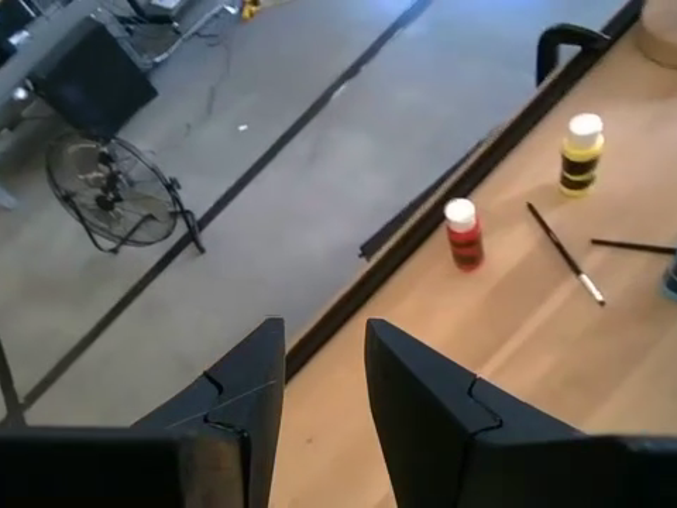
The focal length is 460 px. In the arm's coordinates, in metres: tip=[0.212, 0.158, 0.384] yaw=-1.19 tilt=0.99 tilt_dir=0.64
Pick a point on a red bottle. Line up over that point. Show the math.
Red bottle: at (463, 225)
Spot straight below the gripper: (455, 505)
Error right in the image ~ 0.064 m
Error up in the image ~ 0.235 m
Image right, in the arm's axes = (cos(yaw), sin(yaw)) = (cos(-1.19), sin(-1.19)) = (0.372, -0.928)
Image up, in the arm's axes = (-sin(yaw), cos(yaw)) = (0.928, 0.372)
Move = error right * image right + error up * image up = 0.064 * (0.372, -0.928) + 0.235 * (0.928, 0.372) = (0.242, 0.028) m
New position = tip + move = (0.212, 0.158) + (0.242, 0.028) = (0.454, 0.186) m
Distance to move = sqrt(0.242**2 + 0.028**2) = 0.244 m
Lined up before the move (within 0.02 m)? 0.244 >= 0.02, so no
